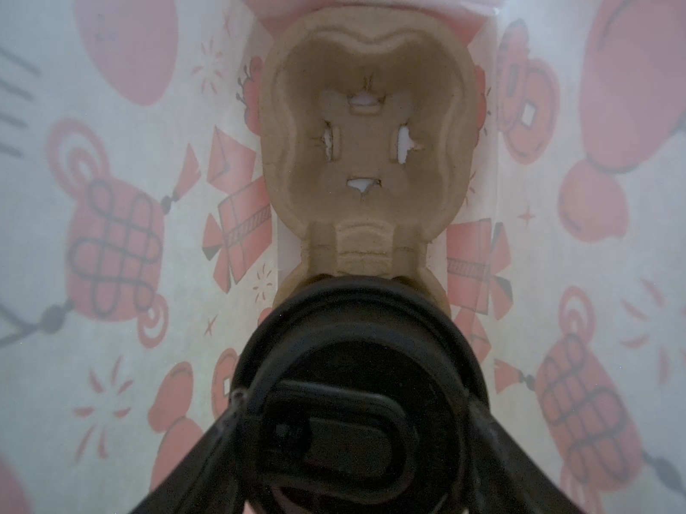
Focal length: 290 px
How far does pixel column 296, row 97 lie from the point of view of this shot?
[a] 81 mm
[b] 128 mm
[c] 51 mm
[b] 128 mm

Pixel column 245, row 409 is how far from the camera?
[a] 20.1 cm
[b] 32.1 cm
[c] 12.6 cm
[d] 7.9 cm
[d] 7.9 cm

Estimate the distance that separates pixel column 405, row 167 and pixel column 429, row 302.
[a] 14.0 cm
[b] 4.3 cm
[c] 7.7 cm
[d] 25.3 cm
[c] 7.7 cm

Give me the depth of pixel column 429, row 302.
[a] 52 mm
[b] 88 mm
[b] 88 mm

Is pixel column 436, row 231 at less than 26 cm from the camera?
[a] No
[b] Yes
[b] Yes

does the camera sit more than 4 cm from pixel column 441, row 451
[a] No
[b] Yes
[b] Yes

